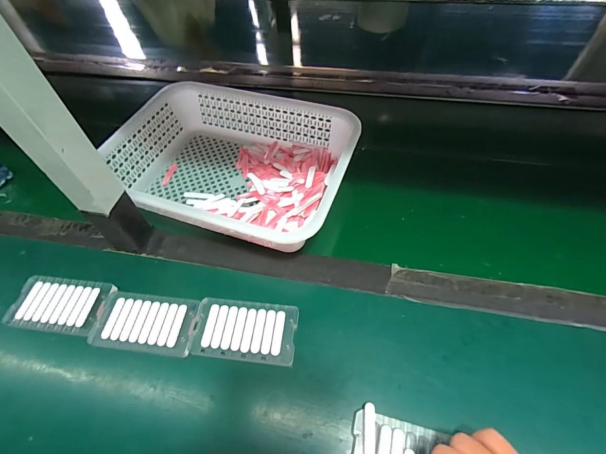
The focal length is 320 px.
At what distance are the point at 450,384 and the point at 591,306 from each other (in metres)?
0.209

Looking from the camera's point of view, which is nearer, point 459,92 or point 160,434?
point 160,434

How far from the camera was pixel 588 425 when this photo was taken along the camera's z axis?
0.327 meters

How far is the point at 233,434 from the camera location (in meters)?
0.328

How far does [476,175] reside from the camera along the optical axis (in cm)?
111.0

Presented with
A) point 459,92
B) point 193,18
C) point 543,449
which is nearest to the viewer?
point 543,449

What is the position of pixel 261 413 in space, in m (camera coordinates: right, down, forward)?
(-0.044, 0.198, 0.337)

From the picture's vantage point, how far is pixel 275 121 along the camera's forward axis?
562 mm

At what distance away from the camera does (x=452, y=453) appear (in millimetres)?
265

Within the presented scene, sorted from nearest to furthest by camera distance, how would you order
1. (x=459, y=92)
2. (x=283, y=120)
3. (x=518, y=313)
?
1. (x=518, y=313)
2. (x=283, y=120)
3. (x=459, y=92)

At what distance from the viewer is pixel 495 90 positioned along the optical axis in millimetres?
656

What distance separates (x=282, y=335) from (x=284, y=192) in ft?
0.718

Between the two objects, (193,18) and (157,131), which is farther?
(193,18)

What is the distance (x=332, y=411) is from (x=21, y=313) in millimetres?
401

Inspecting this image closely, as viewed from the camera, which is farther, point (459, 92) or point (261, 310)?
point (459, 92)

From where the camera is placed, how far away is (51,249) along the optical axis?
46.9 cm

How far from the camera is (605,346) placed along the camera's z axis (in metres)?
0.366

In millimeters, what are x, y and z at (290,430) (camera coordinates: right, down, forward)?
(-13, 211, 328)

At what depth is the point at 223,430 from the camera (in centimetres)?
33.0

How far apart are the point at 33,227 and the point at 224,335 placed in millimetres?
370

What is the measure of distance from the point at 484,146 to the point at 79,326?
3.868ft

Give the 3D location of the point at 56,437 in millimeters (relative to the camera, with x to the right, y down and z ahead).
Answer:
(-261, 223, 333)

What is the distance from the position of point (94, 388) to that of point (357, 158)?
776 millimetres
